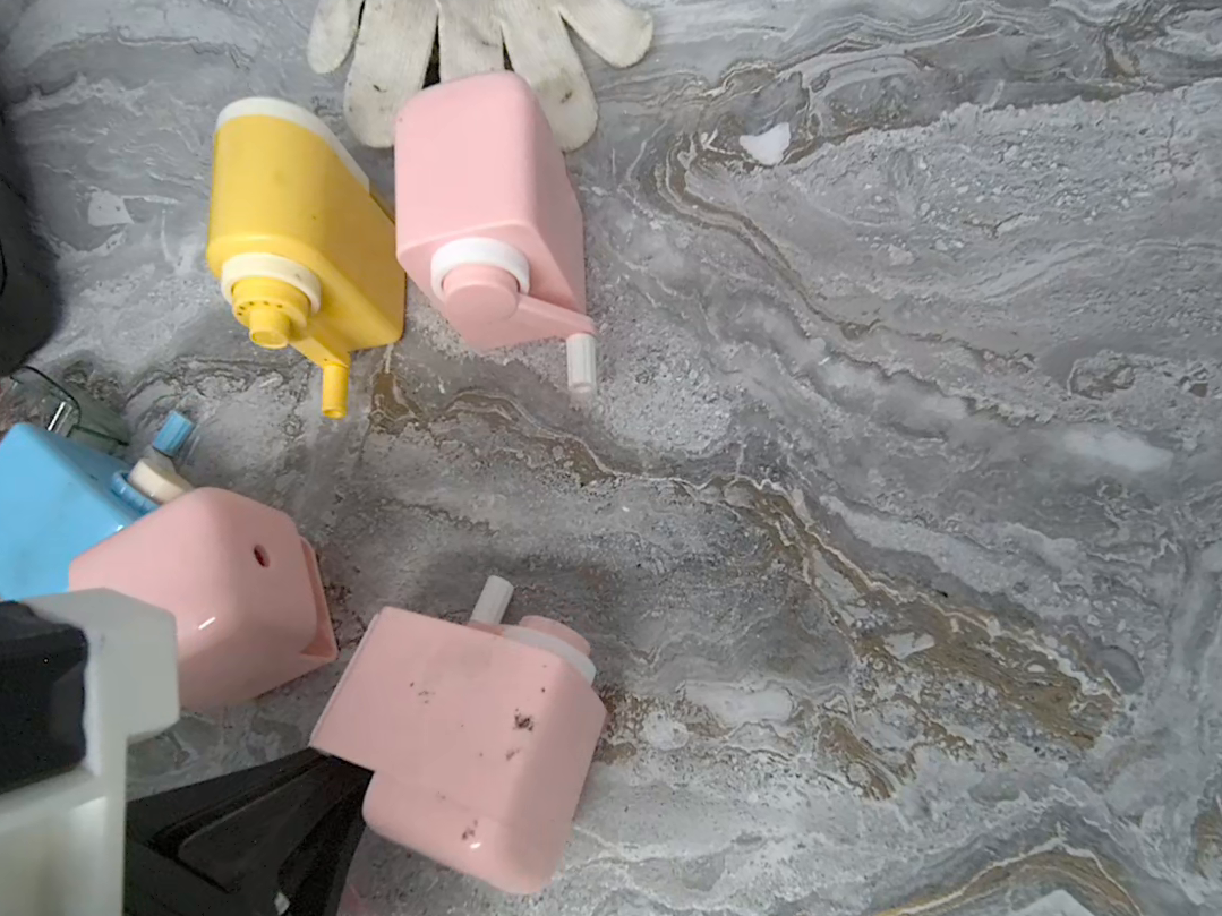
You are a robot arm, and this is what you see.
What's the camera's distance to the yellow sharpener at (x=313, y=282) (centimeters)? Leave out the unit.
29.5
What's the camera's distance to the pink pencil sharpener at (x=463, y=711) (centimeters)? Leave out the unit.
24.5
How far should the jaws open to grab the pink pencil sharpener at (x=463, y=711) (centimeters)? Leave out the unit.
8.8
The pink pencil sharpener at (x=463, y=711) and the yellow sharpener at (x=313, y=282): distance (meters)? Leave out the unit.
0.167
